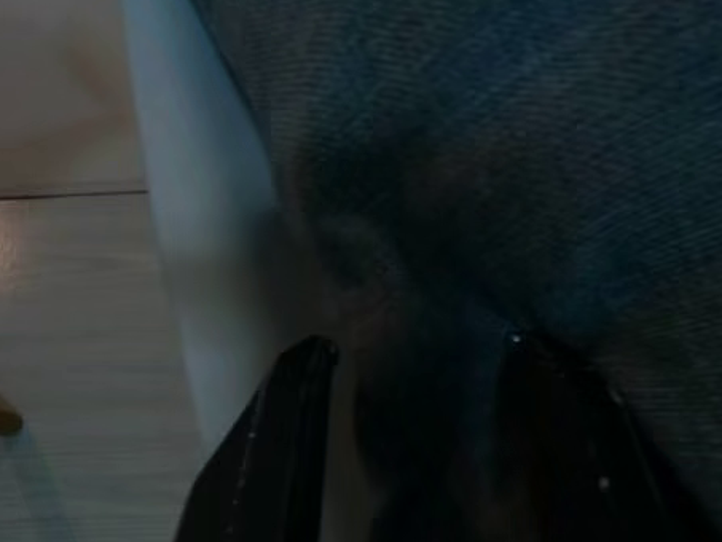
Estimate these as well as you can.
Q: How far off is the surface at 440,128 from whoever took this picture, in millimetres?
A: 89 mm.
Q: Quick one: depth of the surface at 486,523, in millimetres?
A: 101 mm.
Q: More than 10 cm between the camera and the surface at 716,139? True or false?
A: False.
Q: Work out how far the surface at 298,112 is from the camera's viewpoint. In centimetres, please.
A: 10.0 cm.
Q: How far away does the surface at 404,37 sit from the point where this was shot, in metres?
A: 0.089 m.
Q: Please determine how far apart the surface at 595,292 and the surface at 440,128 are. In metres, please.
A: 0.031 m.
